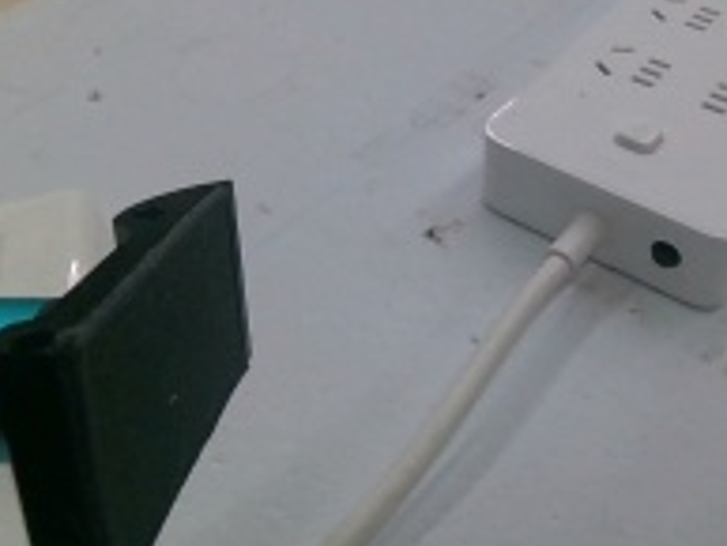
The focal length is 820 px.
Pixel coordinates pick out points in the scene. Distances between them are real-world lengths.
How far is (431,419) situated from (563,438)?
0.112 feet

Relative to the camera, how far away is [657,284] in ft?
0.759

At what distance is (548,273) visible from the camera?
22.7cm

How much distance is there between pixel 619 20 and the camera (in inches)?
11.14

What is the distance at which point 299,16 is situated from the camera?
35.9cm

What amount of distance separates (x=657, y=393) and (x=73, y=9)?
1.007 feet

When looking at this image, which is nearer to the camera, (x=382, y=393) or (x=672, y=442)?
(x=672, y=442)

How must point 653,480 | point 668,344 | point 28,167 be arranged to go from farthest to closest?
point 28,167 → point 668,344 → point 653,480

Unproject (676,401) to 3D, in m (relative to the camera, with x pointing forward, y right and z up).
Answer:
(0.210, 0.083, -0.034)

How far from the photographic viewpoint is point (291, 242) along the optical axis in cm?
26.6

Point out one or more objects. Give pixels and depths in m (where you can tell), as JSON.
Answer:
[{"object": "strip", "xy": [710, 88], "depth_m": 0.251}, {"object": "charger", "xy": [5, 250]}]

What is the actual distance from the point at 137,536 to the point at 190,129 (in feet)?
0.810

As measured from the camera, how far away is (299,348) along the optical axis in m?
0.237

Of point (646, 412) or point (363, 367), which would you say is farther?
point (363, 367)

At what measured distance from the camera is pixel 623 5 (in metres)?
0.289

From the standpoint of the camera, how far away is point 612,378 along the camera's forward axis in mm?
217

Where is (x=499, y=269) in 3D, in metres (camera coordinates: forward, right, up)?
(0.248, 0.042, 0.001)

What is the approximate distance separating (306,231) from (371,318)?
0.141 ft
